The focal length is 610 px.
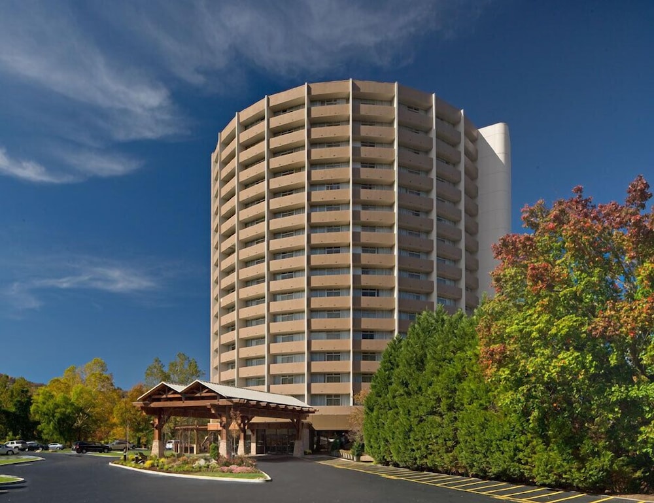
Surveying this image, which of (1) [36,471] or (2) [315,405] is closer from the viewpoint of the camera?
(1) [36,471]

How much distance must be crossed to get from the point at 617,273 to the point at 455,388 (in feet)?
45.6

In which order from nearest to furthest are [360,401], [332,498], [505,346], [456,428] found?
[332,498], [505,346], [456,428], [360,401]

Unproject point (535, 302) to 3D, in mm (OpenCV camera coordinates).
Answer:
(10468, 2564, 30609)

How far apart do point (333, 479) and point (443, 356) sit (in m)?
11.4

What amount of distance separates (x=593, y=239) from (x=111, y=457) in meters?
56.2

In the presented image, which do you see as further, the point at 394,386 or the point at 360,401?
the point at 360,401

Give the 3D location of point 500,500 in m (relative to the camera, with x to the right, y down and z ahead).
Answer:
(8.06, 11.53, 28.27)

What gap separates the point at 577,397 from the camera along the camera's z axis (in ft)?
97.8

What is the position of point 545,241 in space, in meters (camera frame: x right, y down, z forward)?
(11.34, -0.51, 31.67)

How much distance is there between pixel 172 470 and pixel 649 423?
28256 mm

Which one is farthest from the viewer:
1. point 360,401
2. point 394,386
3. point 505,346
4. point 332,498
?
point 360,401

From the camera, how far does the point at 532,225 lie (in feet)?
109

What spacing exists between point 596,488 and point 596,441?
8.90 ft

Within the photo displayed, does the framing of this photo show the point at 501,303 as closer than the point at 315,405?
Yes

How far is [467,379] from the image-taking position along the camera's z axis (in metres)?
38.8

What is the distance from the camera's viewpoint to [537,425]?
108ft

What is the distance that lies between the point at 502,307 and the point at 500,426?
7447 millimetres

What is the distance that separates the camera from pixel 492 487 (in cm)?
3300

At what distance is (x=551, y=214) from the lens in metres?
31.1

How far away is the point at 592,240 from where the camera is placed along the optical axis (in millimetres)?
29797

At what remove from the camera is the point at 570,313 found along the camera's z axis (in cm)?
2962

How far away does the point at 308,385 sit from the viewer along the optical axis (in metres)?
79.2
